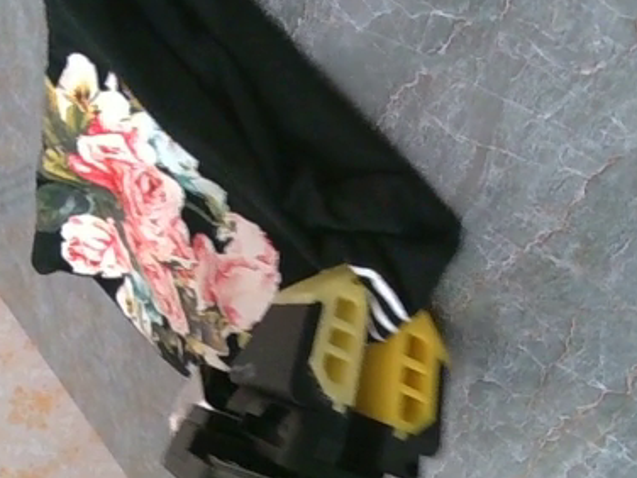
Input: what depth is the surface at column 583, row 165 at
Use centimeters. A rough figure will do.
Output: 20 centimeters
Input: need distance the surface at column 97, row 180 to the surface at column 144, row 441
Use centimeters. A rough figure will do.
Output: 38 centimeters
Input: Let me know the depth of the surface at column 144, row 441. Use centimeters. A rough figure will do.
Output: 63 centimeters
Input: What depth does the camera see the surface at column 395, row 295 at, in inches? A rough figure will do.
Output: 10 inches
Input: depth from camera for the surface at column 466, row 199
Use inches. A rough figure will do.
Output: 9 inches
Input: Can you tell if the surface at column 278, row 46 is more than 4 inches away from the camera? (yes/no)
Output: Yes
